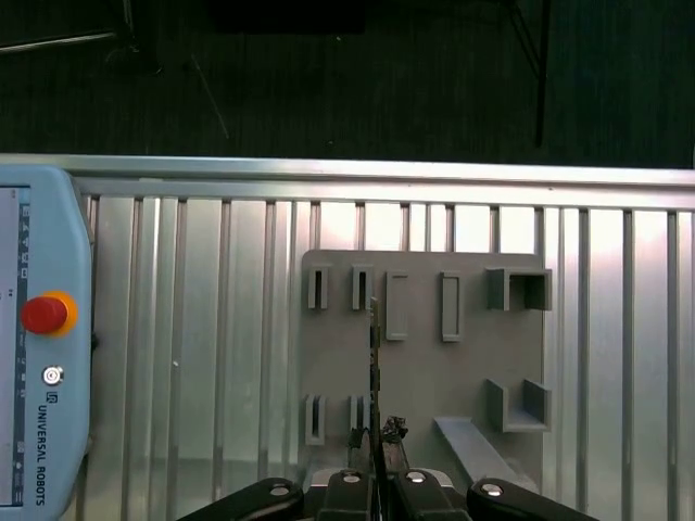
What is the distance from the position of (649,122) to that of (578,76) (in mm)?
235

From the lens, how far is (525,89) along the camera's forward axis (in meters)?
1.181

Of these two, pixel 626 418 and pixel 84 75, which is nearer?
pixel 626 418

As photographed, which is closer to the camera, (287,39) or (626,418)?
(626,418)

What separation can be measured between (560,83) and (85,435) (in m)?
1.335

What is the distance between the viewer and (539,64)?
1.064 m

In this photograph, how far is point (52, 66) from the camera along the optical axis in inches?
46.22

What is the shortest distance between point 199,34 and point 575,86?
1.053 meters

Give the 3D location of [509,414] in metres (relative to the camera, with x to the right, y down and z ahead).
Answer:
(0.134, 0.121, 0.350)

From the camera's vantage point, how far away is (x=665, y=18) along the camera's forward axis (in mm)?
1205

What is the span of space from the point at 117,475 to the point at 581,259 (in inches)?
17.72

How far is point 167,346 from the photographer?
37.5 cm

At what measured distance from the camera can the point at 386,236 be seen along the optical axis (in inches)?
14.85

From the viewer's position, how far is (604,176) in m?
0.376

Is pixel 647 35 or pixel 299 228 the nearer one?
pixel 299 228

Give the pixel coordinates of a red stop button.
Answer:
(43, 315)

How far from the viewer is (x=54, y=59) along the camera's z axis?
117.4 cm

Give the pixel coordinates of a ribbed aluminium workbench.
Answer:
[218,327]

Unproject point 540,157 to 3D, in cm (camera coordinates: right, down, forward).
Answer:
(53.1, -29.7, 117.1)
